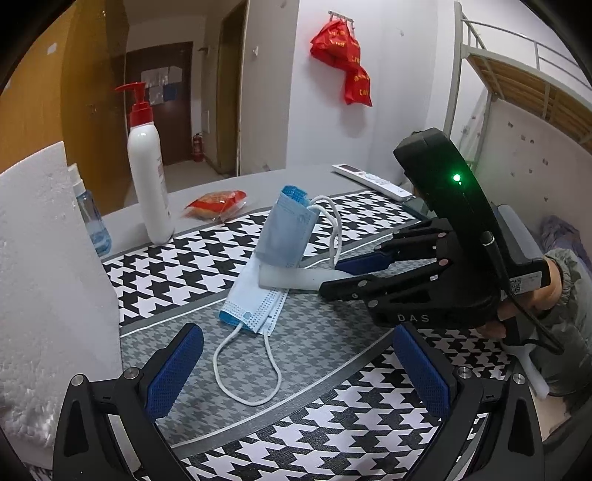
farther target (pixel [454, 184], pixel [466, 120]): Pixel [466, 120]
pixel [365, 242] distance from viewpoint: 28 cm
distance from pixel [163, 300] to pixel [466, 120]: 246 cm
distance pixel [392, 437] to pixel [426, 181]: 16 cm
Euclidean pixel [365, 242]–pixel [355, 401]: 20 cm
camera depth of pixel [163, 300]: 18 cm
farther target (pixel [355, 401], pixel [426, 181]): Pixel [355, 401]
